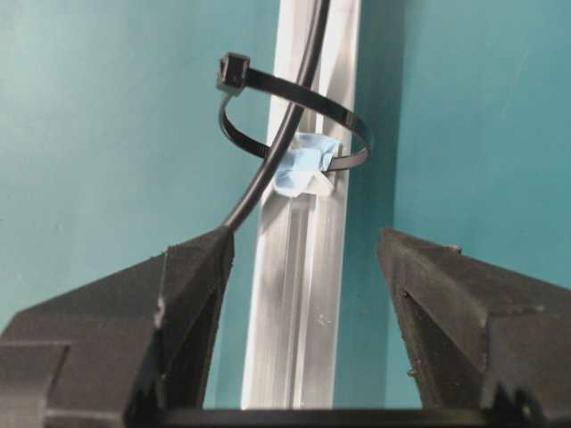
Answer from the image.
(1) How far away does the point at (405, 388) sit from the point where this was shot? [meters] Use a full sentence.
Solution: The distance between the lens and the point at (405, 388) is 0.211 meters.
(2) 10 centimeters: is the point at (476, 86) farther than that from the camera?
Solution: yes
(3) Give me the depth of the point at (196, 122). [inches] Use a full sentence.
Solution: The point at (196, 122) appears at a camera distance of 9.0 inches.
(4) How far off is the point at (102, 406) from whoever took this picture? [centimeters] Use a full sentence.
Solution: The point at (102, 406) sits 7.7 centimeters from the camera.
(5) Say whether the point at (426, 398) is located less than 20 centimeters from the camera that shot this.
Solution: yes
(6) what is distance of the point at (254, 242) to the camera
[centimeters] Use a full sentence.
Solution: Seen from the camera, the point at (254, 242) lies at a depth of 21.9 centimeters.
